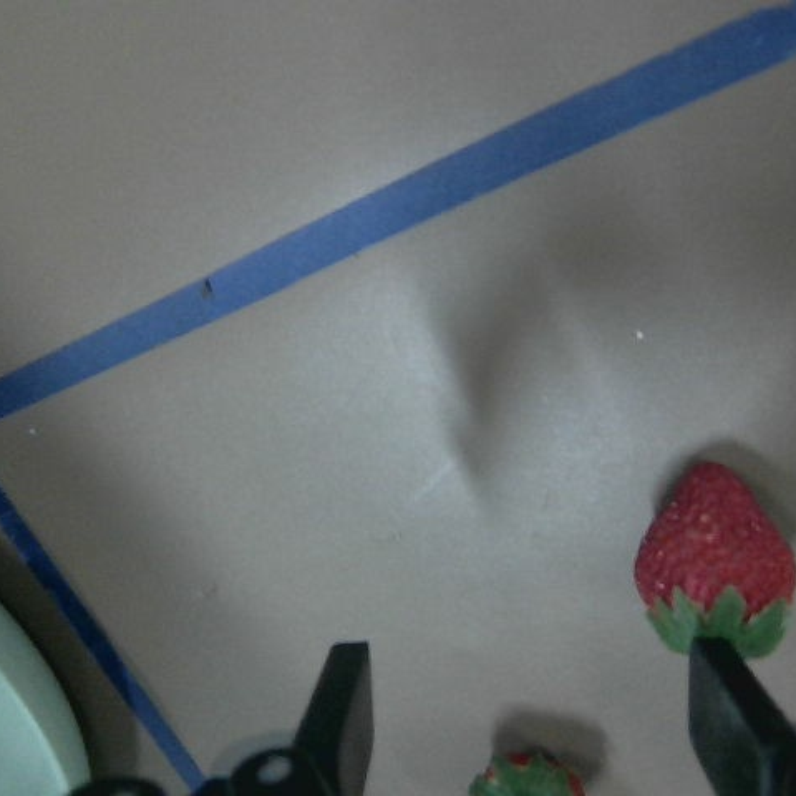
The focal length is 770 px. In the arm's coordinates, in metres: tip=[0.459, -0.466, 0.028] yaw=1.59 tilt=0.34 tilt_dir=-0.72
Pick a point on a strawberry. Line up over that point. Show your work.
Strawberry: pixel (717, 564)
Spot straight below the gripper: (550, 588)
Offset right in the image ≈ 0.036 m
Offset up in the image ≈ 0.026 m
Image right, in the arm's axes = (cos(yaw), sin(yaw)) = (cos(1.59), sin(1.59)) = (-0.019, 1.000)
Image up, in the arm's axes = (-sin(yaw), cos(yaw)) = (-1.000, -0.019)
Move = offset right × image right + offset up × image up = 0.036 × (-0.019, 1.000) + 0.026 × (-1.000, -0.019) = (-0.027, 0.036) m
Goal = tip + move = (0.459, -0.466) + (-0.027, 0.036) = (0.432, -0.430) m
Distance to move = √((-0.027)² + 0.036²) = 0.045 m
Lined up already (within 0.02 m)? 0.045 ≥ 0.02, so no
